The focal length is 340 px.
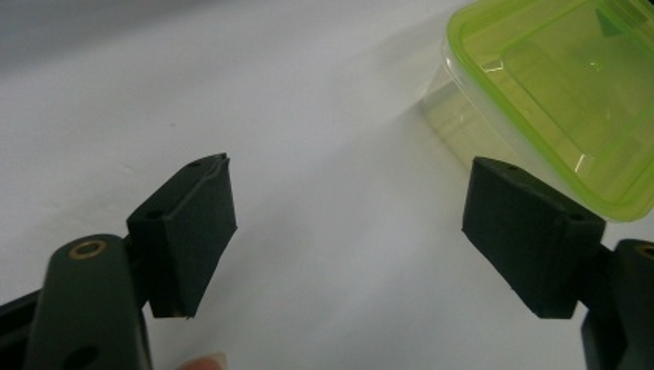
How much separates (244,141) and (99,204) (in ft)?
0.203

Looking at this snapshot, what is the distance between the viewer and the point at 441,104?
0.184 meters

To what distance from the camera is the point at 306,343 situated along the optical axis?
0.127 metres

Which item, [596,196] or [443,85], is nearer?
[596,196]

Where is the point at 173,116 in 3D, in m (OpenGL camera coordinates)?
(-0.068, 0.031, -0.149)

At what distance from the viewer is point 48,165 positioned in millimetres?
128

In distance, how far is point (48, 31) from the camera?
14.9cm

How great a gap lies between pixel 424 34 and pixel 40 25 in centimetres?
20.3

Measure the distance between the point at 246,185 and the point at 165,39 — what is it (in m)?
0.086

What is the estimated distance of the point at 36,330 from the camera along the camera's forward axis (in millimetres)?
50

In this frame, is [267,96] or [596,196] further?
[267,96]

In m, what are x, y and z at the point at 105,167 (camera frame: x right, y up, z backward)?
(-0.088, 0.007, -0.133)

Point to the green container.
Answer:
(559, 93)

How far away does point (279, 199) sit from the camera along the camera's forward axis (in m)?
0.146

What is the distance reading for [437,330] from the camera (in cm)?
14.1

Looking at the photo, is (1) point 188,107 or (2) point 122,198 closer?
(2) point 122,198

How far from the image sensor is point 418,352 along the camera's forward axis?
0.136 m

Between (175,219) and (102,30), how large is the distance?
0.453 ft
